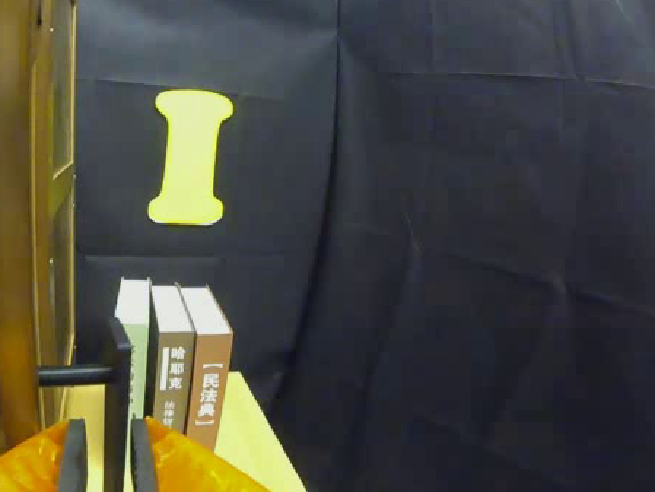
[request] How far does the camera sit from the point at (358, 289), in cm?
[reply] 108.0 cm
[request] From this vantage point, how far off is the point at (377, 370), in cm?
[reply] 104.3 cm
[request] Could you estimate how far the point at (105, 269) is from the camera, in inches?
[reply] 34.7 in
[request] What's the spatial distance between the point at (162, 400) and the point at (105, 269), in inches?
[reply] 19.5 in
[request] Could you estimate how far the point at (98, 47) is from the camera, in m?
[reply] 0.756 m
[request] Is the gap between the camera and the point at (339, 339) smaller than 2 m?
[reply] Yes
